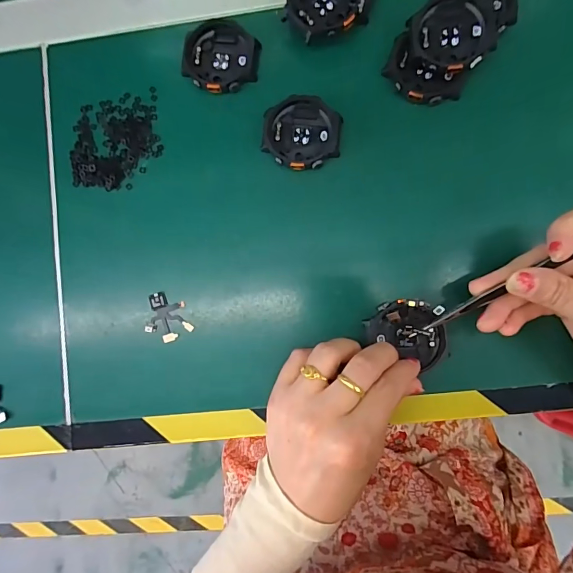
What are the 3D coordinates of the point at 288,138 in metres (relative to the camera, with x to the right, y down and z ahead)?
(0.002, -0.105, 0.272)

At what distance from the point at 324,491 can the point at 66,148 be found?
0.294 metres

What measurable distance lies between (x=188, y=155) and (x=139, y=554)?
1165mm

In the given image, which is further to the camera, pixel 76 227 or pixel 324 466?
pixel 76 227

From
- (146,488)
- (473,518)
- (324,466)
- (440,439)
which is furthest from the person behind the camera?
(146,488)

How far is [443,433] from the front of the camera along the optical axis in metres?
0.403

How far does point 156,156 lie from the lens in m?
0.282

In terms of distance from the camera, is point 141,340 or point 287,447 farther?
point 141,340

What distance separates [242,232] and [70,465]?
113.4cm

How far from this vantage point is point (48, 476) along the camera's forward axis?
1091mm

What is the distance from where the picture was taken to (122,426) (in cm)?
27.3

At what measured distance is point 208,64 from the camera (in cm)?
28.1

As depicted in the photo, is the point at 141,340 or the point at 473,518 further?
the point at 473,518

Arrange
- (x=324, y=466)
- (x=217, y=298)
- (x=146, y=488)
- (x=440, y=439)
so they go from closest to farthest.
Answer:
(x=324, y=466), (x=217, y=298), (x=440, y=439), (x=146, y=488)

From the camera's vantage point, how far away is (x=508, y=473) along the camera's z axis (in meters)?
0.412

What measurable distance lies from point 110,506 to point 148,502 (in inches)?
4.36

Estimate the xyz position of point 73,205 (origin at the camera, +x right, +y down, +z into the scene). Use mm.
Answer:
(-158, -60, 286)

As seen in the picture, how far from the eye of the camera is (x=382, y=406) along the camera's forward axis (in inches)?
8.44

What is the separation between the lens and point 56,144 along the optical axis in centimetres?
28.7

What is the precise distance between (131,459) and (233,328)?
1011 millimetres

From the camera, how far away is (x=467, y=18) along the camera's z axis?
254 mm

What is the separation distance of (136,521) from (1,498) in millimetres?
491

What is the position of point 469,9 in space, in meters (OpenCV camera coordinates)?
(0.121, -0.183, 0.253)
